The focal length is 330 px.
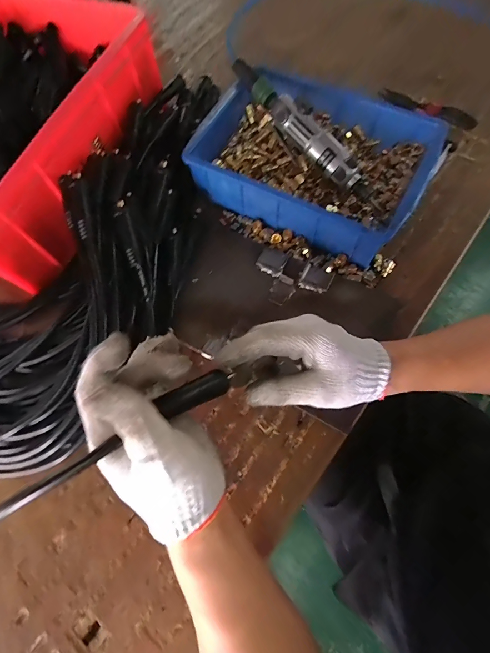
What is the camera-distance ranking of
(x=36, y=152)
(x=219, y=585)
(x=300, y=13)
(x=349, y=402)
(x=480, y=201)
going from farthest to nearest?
(x=300, y=13) → (x=480, y=201) → (x=36, y=152) → (x=349, y=402) → (x=219, y=585)

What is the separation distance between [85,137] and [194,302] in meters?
0.256

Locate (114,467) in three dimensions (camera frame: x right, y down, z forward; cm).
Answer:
(-9.2, 9.9, 23.1)

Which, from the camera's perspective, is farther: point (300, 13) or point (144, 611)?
point (300, 13)

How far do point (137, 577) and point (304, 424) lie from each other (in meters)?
0.241

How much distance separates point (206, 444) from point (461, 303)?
3.981 feet

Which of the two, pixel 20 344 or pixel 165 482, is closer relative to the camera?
pixel 165 482

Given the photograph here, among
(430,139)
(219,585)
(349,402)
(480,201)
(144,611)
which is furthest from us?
(480,201)

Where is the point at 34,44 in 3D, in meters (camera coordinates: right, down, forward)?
(-0.312, -0.418, 0.488)

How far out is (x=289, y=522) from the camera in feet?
1.177

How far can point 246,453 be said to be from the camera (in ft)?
1.259

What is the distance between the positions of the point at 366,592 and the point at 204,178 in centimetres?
58.6

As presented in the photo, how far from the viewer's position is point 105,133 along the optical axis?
454mm

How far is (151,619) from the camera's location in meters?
0.336

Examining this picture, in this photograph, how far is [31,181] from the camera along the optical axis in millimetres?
380

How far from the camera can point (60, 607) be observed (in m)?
0.342

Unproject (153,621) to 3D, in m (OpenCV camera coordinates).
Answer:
(-0.094, 0.301, 0.336)

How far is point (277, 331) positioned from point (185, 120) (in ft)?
1.365

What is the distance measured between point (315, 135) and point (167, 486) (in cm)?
44.2

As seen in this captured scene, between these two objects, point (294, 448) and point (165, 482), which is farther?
point (294, 448)

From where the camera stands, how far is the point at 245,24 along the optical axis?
2.235 ft

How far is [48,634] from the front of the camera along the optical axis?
335 mm

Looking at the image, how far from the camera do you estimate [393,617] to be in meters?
0.406
